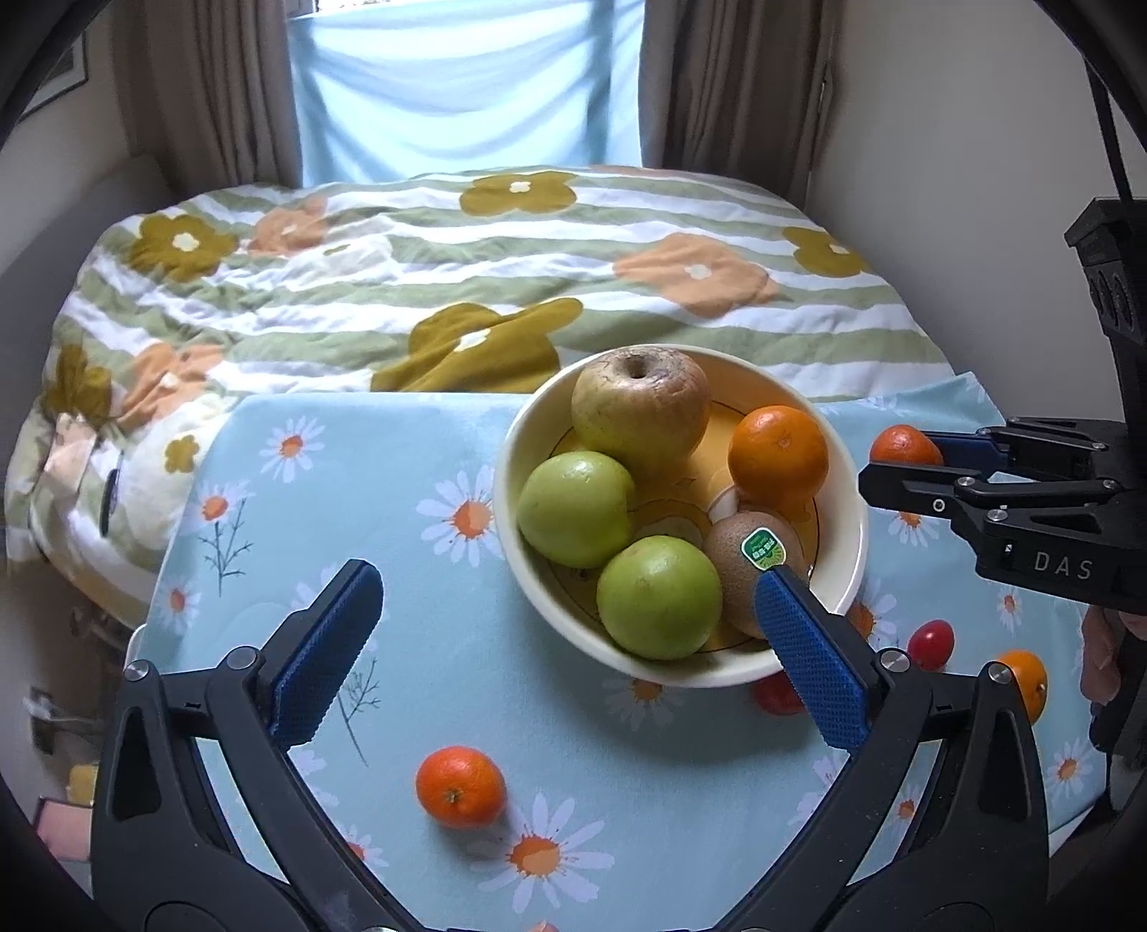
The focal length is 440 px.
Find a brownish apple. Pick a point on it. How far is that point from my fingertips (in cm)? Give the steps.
Where the fingertips would meet: pixel (570, 553), depth ≈ 13.1 cm
Brownish apple: pixel (641, 416), depth ≈ 19.9 cm
Ahead = object depth - fingertip depth = 19.9 - 13.1 = 6.8 cm
Right of the fingertips ≈ 3.2 cm
Down from the fingertips ≈ -4.5 cm
Straight-line distance = √(ahead² + right² + down²) = √(6.8² + 3.2² + (-4.5)²) = 8.8 cm
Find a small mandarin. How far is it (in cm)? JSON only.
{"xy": [460, 787], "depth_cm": 12.9}
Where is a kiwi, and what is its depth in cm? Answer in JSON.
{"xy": [745, 566], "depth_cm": 17.7}
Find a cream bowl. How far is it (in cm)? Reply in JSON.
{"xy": [517, 459], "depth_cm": 22.4}
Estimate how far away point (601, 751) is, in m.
0.163
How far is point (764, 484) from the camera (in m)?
0.209
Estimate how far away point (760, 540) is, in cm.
18.2
